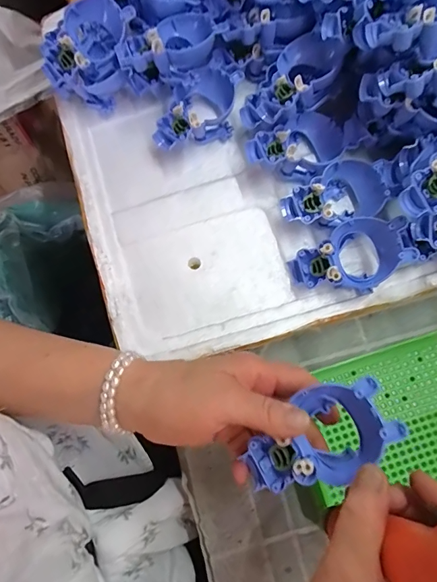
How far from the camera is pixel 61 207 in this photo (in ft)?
1.98

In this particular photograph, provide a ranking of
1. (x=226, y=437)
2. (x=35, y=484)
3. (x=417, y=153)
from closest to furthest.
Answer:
(x=35, y=484) < (x=226, y=437) < (x=417, y=153)

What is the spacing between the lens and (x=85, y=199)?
1.294 ft

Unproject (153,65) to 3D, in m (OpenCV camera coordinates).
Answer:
(-0.064, -0.221, 0.392)

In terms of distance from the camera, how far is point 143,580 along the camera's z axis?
0.34 metres

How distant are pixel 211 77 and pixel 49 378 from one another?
32.2 cm

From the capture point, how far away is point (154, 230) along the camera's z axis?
1.279 feet

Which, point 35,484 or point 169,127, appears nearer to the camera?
point 35,484

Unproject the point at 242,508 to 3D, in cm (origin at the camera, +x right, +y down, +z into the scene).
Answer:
(2.1, 19.3, 35.4)

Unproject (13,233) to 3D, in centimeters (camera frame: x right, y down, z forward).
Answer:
(-30.1, -8.5, 58.8)

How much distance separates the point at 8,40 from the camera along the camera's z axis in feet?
2.21

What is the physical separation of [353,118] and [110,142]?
244 millimetres

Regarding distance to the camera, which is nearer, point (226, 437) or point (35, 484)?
point (35, 484)

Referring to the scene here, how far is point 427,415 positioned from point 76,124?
1.461 feet

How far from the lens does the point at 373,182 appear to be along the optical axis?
1.215ft

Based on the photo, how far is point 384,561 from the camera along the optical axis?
0.19 meters

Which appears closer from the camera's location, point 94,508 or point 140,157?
point 94,508

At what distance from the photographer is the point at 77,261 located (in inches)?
33.26

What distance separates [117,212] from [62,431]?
216mm

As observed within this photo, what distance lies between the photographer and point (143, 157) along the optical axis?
0.41 metres

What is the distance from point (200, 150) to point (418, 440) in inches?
13.48

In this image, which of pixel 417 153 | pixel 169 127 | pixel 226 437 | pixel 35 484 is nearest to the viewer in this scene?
pixel 35 484

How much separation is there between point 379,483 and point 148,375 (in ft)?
0.48
